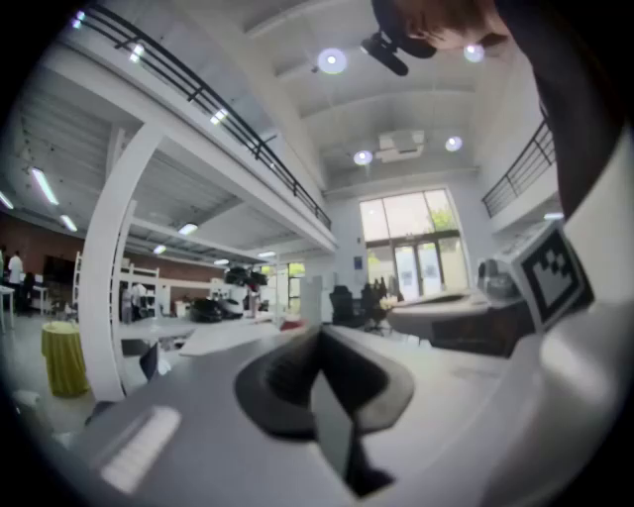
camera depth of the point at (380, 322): 3.42 meters
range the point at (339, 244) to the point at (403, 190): 3.23 meters
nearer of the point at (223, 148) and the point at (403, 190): the point at (223, 148)
